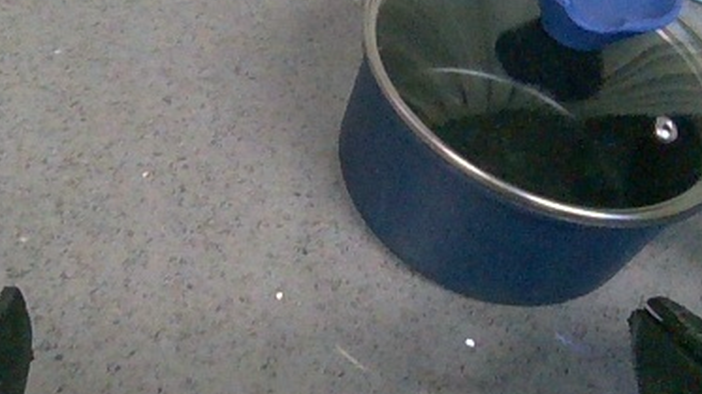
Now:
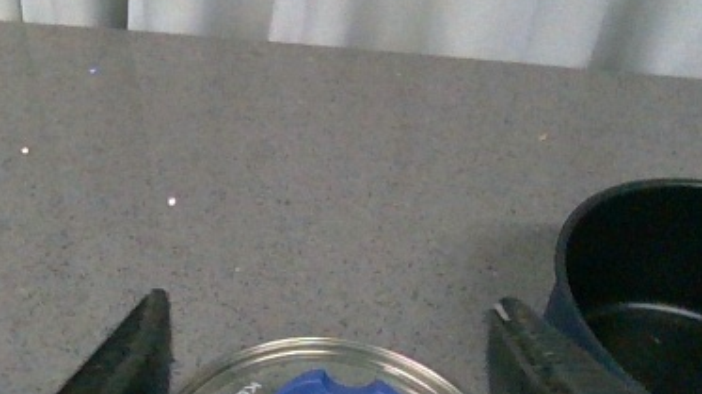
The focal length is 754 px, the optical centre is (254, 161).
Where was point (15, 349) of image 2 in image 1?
out of view
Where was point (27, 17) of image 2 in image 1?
out of view
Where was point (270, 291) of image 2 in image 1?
[91, 72]
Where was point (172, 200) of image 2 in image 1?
out of view
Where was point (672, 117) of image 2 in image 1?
out of view
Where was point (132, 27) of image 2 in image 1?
out of view
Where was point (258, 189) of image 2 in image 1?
out of view
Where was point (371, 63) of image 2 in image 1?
out of view
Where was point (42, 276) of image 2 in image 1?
out of view
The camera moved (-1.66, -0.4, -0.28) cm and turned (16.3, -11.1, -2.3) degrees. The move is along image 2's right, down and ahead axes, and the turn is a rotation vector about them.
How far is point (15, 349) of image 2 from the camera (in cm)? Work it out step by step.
In image 1: out of view, so can't triangulate
Depth by eye: about 37.6 cm
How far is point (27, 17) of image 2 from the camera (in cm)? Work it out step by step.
In image 1: out of view, so can't triangulate
Depth by eye: about 69.5 cm
